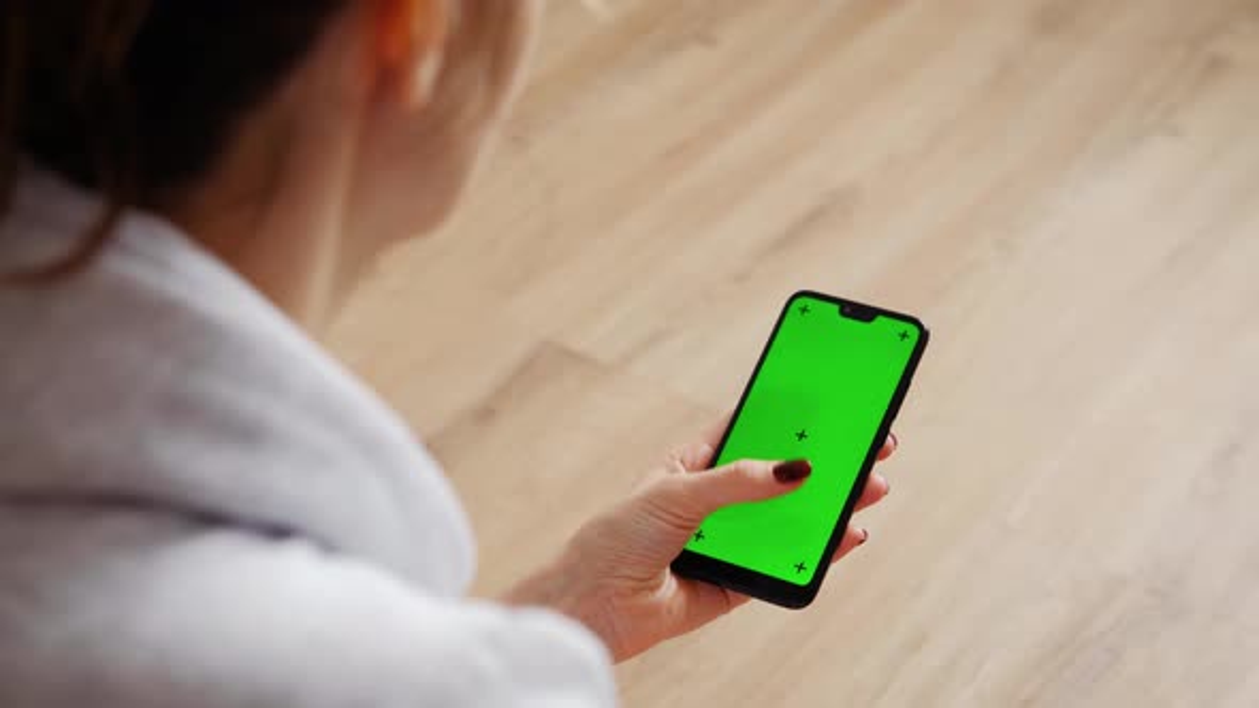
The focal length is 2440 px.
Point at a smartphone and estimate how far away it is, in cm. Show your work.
Pixel: (816, 423)
Edge pixels: (743, 591), (867, 306)
Apparent size = sqrt((867 - 743)^2 + (591 - 306)^2) = 311 px
Actual size: about 14.3 cm
Distance = focal length * actual size / apparent size = 2440 * 14.3 / 311 = 112.2 cm
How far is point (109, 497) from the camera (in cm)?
68.5
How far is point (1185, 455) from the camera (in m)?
1.328
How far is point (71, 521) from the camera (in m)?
0.681
